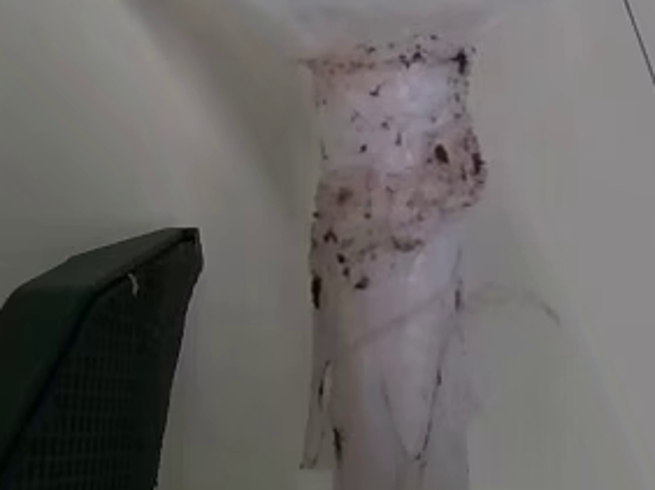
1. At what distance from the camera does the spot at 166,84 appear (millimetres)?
108 mm
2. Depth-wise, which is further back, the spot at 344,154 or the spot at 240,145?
The spot at 240,145
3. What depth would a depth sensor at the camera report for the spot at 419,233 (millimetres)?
85 mm
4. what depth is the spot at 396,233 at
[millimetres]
85 mm
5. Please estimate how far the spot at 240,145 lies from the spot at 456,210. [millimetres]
36 mm
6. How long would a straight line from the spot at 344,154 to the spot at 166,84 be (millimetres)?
31 mm
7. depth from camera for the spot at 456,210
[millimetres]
88 mm
